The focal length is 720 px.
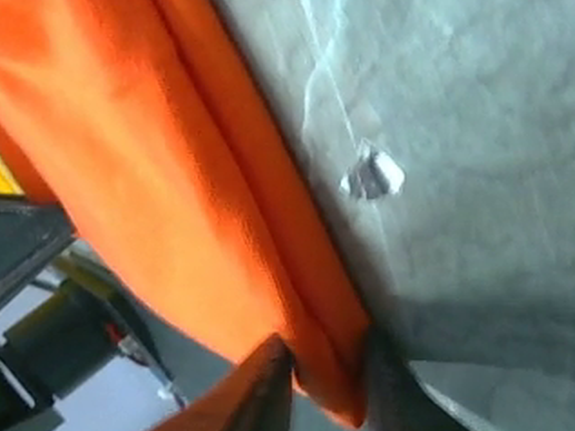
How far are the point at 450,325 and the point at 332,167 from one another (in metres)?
0.033

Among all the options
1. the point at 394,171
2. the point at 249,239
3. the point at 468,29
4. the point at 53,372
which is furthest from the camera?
the point at 53,372

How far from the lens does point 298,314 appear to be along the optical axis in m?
0.131

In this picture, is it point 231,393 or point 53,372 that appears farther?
point 53,372

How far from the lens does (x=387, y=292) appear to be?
12.7 centimetres

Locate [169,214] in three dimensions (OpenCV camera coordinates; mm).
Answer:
(-26, 0, 160)

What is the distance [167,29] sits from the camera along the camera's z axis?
113mm

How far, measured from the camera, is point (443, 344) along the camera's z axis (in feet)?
0.403

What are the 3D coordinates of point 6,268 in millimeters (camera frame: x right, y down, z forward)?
(-112, 22, 296)

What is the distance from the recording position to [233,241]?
0.126 metres

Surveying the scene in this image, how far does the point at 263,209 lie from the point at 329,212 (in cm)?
1.2

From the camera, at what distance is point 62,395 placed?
492 mm

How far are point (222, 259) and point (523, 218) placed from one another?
2.68 inches

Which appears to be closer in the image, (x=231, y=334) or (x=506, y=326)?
(x=506, y=326)

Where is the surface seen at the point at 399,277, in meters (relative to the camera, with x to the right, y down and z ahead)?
(0.019, 0.011, 0.120)

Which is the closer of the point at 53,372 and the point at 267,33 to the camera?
the point at 267,33

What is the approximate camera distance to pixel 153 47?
0.112 meters

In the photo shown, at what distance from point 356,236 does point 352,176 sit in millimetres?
16

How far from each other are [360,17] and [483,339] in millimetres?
54

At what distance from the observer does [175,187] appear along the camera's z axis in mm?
138

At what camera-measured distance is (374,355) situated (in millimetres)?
126

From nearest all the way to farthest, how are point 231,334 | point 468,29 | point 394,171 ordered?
point 468,29 → point 394,171 → point 231,334

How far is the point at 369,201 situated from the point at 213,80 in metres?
0.031
